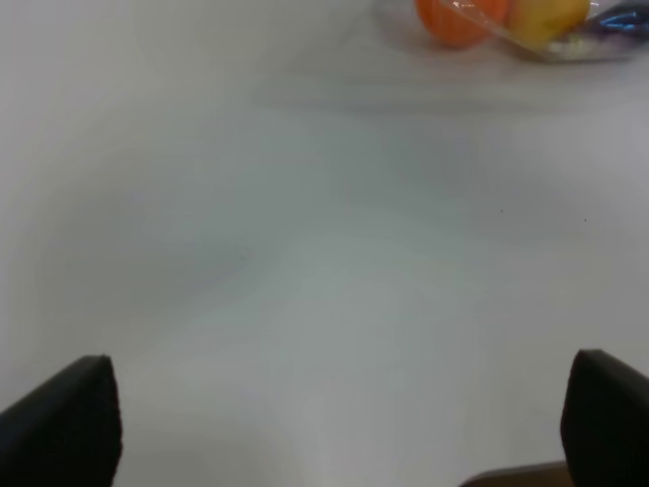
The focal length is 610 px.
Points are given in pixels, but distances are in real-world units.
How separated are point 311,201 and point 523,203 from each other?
0.17 metres

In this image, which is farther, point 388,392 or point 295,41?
point 295,41

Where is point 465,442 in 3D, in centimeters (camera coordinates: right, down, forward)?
(8.3, 11.9, 37.9)

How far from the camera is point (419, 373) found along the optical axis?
1.322ft

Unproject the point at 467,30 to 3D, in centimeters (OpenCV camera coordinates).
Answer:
(11.9, -18.6, 53.3)

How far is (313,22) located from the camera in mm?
588

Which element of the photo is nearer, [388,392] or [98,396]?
[98,396]

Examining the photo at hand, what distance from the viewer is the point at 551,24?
506 mm

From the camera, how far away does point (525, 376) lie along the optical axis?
1.324ft

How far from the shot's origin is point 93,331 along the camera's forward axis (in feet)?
1.36

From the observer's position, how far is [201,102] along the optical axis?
0.53 m

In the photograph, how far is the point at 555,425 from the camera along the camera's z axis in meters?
0.39

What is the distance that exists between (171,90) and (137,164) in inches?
3.30

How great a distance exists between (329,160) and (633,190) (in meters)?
0.24

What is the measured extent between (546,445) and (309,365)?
154mm

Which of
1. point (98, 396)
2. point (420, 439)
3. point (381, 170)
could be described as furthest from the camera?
point (381, 170)

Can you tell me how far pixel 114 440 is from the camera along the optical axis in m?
0.12
